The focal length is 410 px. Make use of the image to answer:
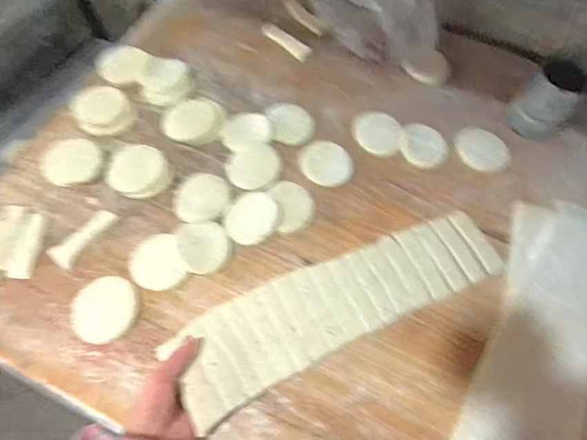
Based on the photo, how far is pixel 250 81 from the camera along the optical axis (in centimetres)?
72.2

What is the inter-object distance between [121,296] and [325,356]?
268 mm

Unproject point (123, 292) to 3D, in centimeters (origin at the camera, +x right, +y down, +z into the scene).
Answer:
(-21.7, 9.3, 53.6)

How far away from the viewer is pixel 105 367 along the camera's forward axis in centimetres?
49.9

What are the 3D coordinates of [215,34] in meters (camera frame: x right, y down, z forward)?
(-0.141, -0.337, 0.757)

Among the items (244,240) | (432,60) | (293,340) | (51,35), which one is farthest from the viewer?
(51,35)

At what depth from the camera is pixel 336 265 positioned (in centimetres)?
55.6

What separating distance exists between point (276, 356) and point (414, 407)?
173 millimetres

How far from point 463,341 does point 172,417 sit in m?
0.352

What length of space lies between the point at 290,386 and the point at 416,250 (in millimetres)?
247

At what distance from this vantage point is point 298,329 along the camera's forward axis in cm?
51.3

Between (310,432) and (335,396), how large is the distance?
48mm

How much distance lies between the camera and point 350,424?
1.562 ft

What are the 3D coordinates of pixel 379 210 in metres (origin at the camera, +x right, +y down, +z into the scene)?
(0.126, -0.014, 0.605)

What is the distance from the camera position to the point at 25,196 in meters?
0.603

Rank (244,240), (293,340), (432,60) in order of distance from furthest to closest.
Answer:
(432,60)
(244,240)
(293,340)

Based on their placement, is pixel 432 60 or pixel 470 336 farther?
pixel 432 60

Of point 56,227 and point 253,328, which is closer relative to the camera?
point 253,328

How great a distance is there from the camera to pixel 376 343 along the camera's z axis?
0.513 meters

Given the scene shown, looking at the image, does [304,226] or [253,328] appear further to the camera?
[304,226]

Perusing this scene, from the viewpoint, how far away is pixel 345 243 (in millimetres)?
574

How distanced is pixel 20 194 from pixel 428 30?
2.252 feet

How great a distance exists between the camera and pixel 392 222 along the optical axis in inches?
23.41
